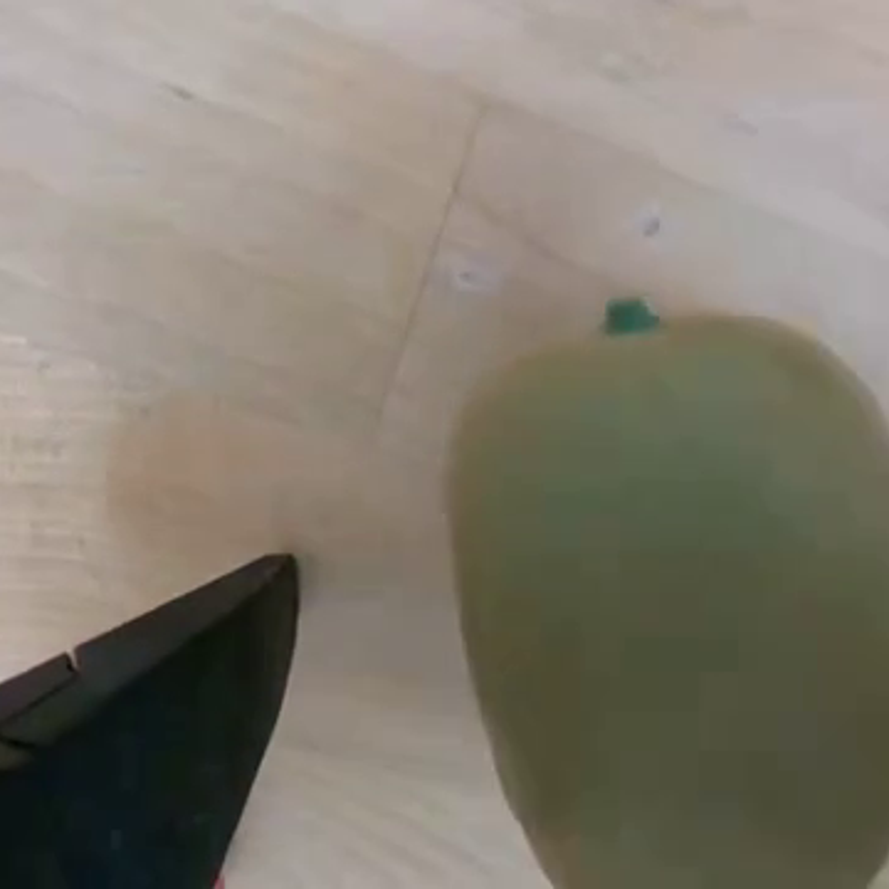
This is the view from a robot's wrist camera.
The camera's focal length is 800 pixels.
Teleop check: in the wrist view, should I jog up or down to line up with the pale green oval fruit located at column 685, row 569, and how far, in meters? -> Jog 0.017 metres up.
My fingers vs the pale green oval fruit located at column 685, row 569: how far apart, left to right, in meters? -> Roughly 0.007 metres right.
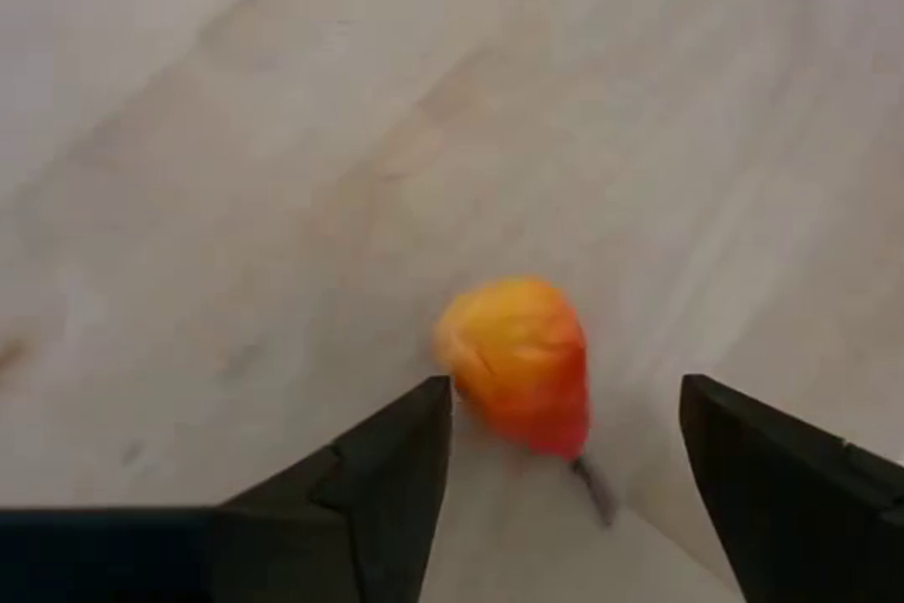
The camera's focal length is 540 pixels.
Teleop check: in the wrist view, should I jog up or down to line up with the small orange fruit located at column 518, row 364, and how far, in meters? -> Jog 0.008 metres up.
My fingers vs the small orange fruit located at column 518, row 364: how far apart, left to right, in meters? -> Roughly 0.009 metres left.
